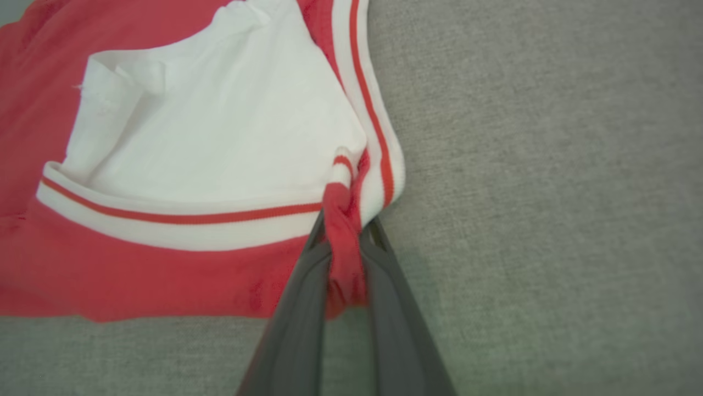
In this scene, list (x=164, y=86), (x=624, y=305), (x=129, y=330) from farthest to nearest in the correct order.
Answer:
(x=164, y=86)
(x=129, y=330)
(x=624, y=305)

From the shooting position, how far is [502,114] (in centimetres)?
10.4

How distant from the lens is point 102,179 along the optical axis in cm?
11.6

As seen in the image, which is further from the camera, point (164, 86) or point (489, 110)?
point (164, 86)

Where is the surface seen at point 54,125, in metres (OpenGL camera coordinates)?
(-0.158, 0.037, -0.136)

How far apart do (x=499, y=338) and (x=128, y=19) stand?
9.74 inches

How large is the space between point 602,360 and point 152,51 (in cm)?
22.7

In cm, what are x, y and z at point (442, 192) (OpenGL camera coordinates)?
(3.4, 0.1, -9.9)

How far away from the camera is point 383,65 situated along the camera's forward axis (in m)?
0.120

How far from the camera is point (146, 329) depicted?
105 mm

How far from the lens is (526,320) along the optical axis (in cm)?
8.5

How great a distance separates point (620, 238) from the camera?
3.38 inches

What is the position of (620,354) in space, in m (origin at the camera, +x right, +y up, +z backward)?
(0.084, -0.050, -0.078)

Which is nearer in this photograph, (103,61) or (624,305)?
(624,305)

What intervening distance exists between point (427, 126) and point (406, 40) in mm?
45

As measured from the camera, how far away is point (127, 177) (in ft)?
0.376

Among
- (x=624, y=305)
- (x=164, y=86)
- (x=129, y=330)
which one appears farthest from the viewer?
(x=164, y=86)

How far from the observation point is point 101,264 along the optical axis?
4.23 inches

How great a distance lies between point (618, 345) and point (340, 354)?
3.48 inches

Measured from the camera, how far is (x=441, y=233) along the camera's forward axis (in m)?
0.096

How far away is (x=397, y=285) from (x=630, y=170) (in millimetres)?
96

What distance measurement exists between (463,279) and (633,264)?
0.055m

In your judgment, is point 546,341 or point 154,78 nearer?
point 546,341
